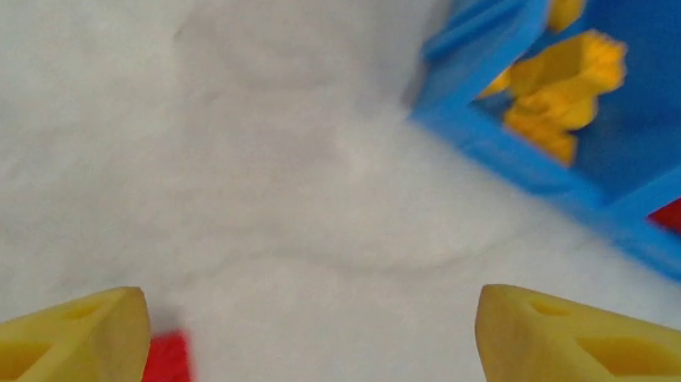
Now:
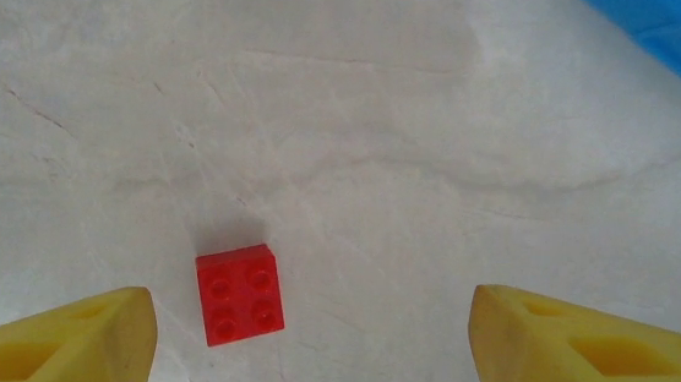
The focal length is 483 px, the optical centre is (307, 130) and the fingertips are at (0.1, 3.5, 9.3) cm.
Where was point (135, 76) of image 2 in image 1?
[76, 197]
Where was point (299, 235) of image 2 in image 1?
[209, 318]
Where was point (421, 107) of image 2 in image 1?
[305, 210]
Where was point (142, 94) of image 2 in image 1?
[82, 211]
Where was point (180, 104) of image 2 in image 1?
[112, 217]
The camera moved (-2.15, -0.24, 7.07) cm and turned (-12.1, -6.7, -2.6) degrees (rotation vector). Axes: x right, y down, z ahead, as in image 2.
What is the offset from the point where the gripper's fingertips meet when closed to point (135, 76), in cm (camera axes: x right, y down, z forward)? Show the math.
In image 1: (76, 197)
Lens distortion: small
Without the rotation = (76, 197) rotated by (12.1, 6.7, 2.6) degrees = (143, 85)
Parallax in y = 85 - 76 = 9 px, too small to triangulate
Depth ~ 19.7 cm
Right of the camera = (x - centre x) * depth / focal length = (135 - 307) * 19.7 / 483 = -7.0 cm
Down from the camera = (y - centre y) * depth / focal length = (76 - 130) * 19.7 / 483 = -2.2 cm
Offset = (right, down, depth) - fingertips = (-7.0, -2.2, 19.7) - (0.1, 3.5, 9.3) = (-7.1, -5.7, 10.4) cm
Would closing now pinch that exact spot? no
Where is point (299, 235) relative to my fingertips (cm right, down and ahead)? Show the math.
In image 1: (209, 318)
Lens distortion: small
Without the rotation = (209, 318) rotated by (12.1, 6.7, 2.6) degrees = (265, 203)
Parallax in x = 265 - 299 = -34 px
Pixels from centre = 265 - 307 = -42 px
Depth = (focal length * move right - pixels from centre * move ahead) / parallax = (483 * (-2.15) - (-42) * 7.07) / (-34) = (-1038.45 - (-296.94)) / (-34) = -741.51 / (-34) = 21.8 cm
Right of the camera = (x - centre x) * depth / focal length = (299 - 307) * 21.8 / 483 = -0.4 cm
Down from the camera = (y - centre y) * depth / focal length = (235 - 130) * 21.8 / 483 = 4.7 cm
Offset = (right, down, depth) - fingertips = (-0.4, 4.7, 21.8) - (0.1, 3.5, 9.3) = (-0.5, 1.2, 12.5) cm
Would closing now pinch that exact spot? no
